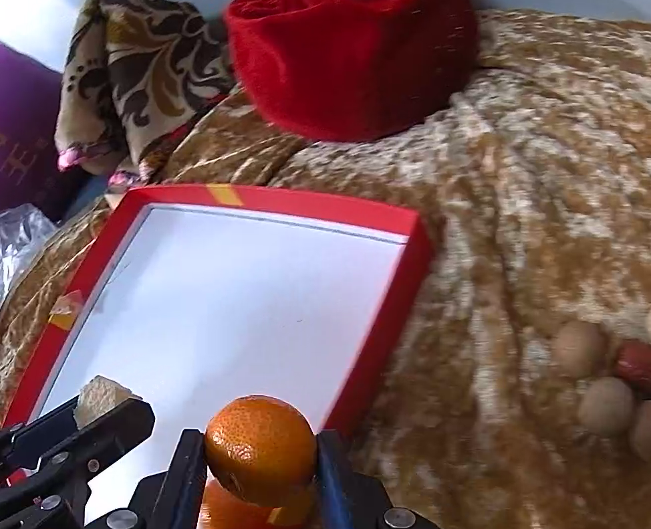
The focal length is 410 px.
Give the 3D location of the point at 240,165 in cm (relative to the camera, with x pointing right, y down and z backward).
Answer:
(-5.9, -7.4, -29.3)

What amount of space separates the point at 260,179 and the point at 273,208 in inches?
1.82

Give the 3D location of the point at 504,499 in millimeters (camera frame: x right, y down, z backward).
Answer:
(70, 81, -123)

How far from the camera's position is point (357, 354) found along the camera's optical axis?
0.149 meters

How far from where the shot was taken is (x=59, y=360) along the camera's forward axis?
0.929ft

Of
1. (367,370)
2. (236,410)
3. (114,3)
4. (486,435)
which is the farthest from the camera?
(114,3)

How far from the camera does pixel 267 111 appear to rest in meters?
0.269

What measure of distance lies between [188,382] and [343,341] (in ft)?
0.306

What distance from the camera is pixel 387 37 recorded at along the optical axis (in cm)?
19.2

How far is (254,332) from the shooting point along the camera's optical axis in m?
0.211

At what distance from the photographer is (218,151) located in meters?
0.313

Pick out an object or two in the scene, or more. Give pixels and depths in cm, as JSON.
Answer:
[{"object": "brown velvet cloth", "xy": [546, 176], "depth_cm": 17.4}, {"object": "cake", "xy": [103, 398], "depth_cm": 15.2}, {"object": "orange", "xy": [260, 441], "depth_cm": 10.0}]

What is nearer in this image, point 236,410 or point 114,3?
point 236,410

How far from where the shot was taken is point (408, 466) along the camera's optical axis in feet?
0.466

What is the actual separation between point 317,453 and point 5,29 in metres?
0.881

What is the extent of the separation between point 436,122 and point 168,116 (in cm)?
23.4

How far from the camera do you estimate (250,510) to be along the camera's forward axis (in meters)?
0.132

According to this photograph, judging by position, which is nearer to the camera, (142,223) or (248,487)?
(248,487)
